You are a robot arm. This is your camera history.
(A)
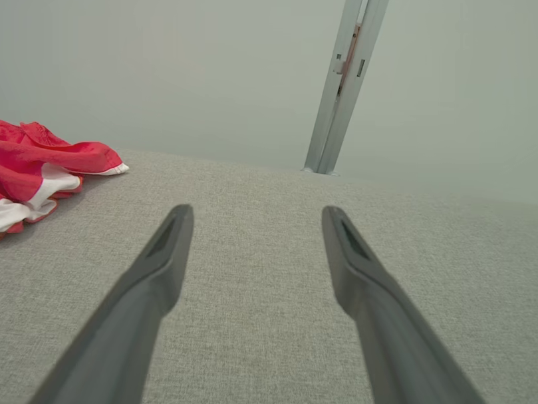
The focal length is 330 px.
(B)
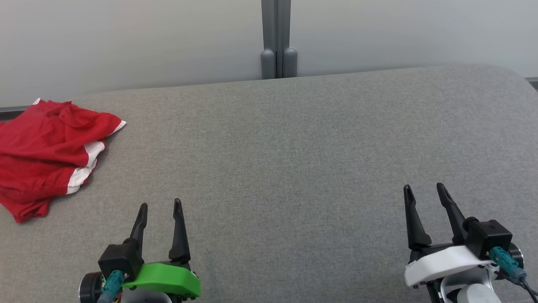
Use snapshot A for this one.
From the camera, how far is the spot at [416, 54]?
The spot at [416, 54] sits 68.0 centimetres from the camera.

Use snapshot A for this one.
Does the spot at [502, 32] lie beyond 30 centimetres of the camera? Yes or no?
Yes

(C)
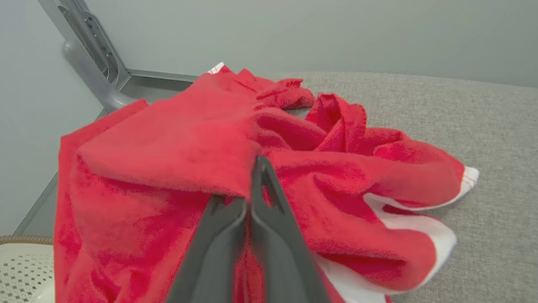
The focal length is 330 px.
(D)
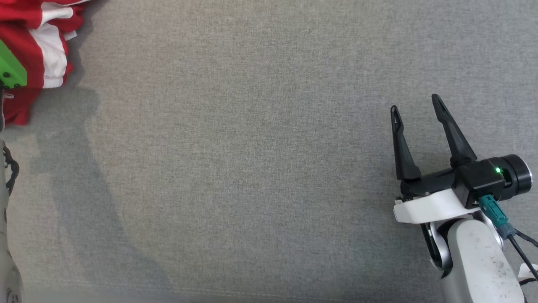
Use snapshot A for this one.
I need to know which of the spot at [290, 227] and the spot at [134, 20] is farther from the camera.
Seen from the camera, of the spot at [290, 227] and the spot at [134, 20] the further one is the spot at [134, 20].

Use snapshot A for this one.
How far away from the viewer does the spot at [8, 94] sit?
The camera sees the spot at [8, 94] at a depth of 67.4 centimetres.

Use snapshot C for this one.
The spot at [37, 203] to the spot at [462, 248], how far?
The spot at [462, 248] lies at a distance from the spot at [37, 203] of about 69.2 centimetres.

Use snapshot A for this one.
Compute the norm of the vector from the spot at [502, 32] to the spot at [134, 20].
The spot at [502, 32] and the spot at [134, 20] sit about 73.8 centimetres from each other.

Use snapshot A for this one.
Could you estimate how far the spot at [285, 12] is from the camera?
The picture puts the spot at [285, 12] at a depth of 62.7 centimetres.

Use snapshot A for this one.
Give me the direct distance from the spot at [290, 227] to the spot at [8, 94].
A straight line from the spot at [290, 227] to the spot at [8, 94] would be 74.1 centimetres long.

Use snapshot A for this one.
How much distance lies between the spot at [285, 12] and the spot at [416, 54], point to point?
As the crow flies, the spot at [285, 12] to the spot at [416, 54] is 28.4 centimetres.

